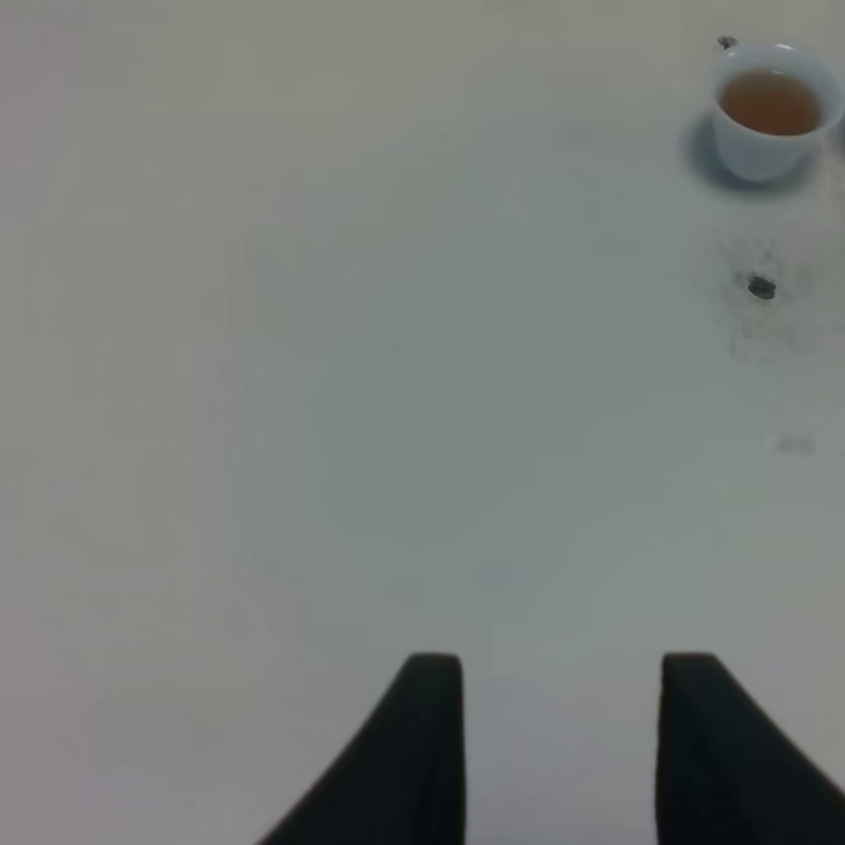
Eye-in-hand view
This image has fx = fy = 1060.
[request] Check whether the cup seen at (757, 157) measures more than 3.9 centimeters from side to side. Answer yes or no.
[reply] Yes
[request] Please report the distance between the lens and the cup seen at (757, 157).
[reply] It's roughly 44.5 centimeters from the lens.
